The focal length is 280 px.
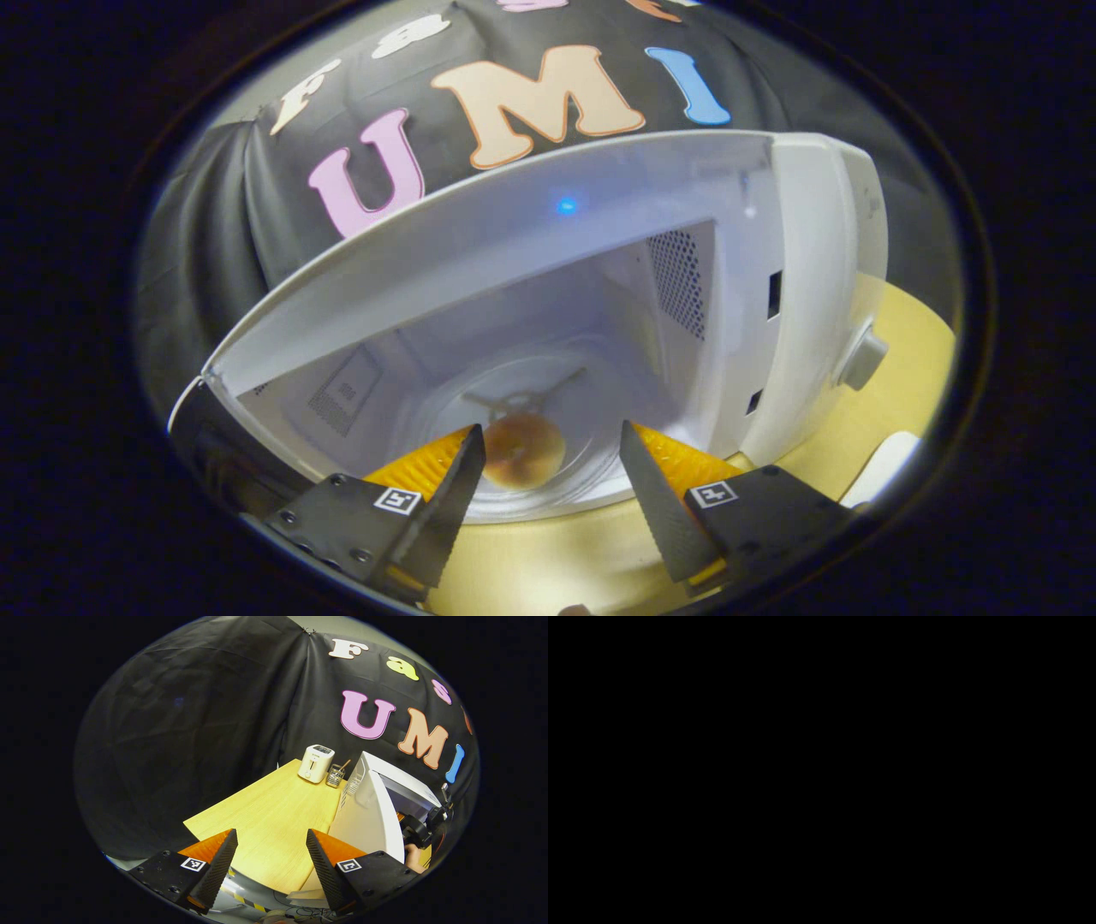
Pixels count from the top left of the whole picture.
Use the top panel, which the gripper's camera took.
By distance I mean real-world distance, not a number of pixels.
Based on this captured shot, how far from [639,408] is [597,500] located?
10.2cm

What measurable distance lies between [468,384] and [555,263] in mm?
296

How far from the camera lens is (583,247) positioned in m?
0.069

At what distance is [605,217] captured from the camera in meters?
0.065

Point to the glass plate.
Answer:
[591,478]

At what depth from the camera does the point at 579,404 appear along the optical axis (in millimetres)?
250

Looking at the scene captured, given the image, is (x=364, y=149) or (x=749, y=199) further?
(x=364, y=149)

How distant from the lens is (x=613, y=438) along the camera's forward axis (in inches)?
7.90

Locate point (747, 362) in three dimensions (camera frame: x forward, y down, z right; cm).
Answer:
(10.3, 2.5, 9.5)

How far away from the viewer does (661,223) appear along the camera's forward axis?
68mm

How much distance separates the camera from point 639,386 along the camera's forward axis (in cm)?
24.6

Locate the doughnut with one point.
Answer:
[522, 450]

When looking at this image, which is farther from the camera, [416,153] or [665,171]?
[416,153]

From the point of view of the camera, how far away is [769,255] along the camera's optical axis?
77 mm

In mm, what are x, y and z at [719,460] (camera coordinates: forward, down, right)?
(84, 70, 73)

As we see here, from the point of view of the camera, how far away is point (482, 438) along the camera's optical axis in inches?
5.50

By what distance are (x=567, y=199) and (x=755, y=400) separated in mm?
160

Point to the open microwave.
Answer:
(795, 283)

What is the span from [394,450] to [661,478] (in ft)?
0.843

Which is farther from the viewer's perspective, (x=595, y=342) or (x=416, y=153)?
(x=416, y=153)
